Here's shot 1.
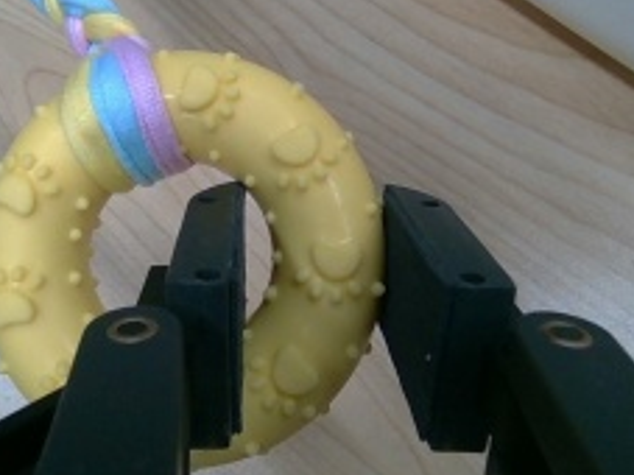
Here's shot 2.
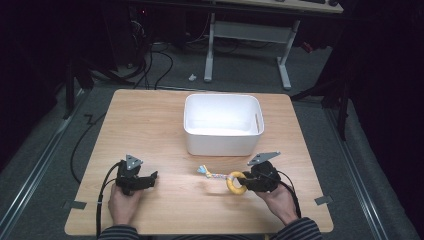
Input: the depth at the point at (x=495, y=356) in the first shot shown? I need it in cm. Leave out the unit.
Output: 8
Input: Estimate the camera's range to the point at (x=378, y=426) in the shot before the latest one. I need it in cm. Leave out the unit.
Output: 16
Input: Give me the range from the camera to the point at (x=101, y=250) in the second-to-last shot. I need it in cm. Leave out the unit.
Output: 17
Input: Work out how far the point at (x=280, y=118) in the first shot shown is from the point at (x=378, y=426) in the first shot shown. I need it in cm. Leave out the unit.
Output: 10
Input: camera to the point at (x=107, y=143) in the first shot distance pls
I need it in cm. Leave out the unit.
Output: 9
